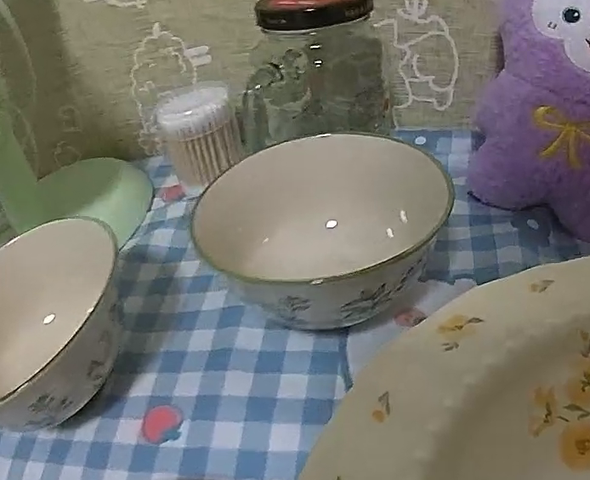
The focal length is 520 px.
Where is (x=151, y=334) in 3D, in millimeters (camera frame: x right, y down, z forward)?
(-87, 52, 302)

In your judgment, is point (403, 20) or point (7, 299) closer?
point (7, 299)

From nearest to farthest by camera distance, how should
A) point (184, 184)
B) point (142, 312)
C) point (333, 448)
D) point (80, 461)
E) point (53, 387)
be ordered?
point (333, 448), point (53, 387), point (80, 461), point (142, 312), point (184, 184)

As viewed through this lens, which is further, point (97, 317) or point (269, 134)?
point (269, 134)

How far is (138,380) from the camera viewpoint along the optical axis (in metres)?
0.28

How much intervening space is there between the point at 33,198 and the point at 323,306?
0.924 ft

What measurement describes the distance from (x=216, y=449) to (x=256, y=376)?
0.145 feet

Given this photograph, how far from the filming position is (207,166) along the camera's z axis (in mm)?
387

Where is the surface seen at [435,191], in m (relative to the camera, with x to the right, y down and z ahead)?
(0.067, -0.025, 0.250)

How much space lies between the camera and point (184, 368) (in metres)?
0.28

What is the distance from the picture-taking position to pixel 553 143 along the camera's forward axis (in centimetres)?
28.0

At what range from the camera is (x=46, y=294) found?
0.29m

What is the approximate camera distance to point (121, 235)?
378 millimetres

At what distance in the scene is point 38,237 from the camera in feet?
0.95

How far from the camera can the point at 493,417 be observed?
4.48 inches

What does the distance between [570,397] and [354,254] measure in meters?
0.17

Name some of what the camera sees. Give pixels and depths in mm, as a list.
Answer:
- large floral bowl (326,219): 295 mm
- checked tablecloth (215,389): 261 mm
- medium bowl (19,321): 283 mm
- black lid (315,7): 283 mm

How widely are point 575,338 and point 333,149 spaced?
19.9 cm
